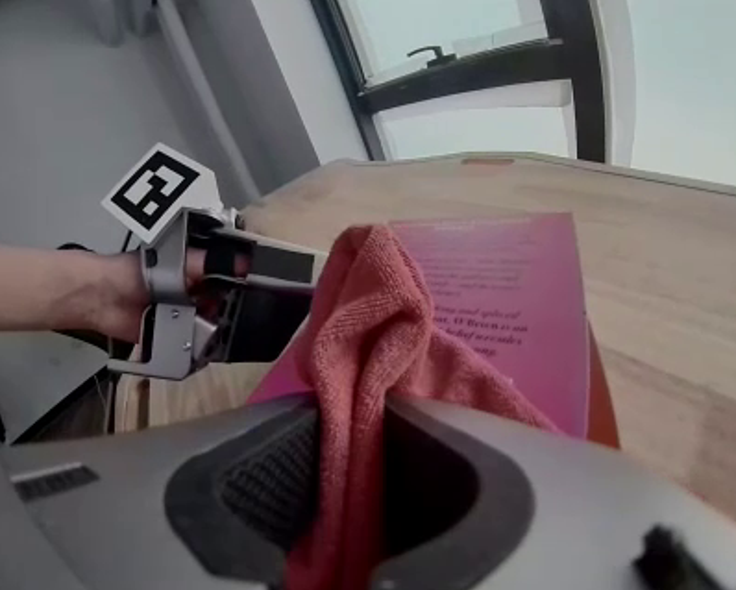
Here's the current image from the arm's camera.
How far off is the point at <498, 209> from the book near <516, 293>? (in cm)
23.7
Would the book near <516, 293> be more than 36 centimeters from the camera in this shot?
no
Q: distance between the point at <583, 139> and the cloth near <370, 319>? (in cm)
80.7
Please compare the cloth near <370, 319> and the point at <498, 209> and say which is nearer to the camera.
cloth near <370, 319>
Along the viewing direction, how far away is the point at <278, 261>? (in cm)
16.9
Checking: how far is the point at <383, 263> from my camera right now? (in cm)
10.3
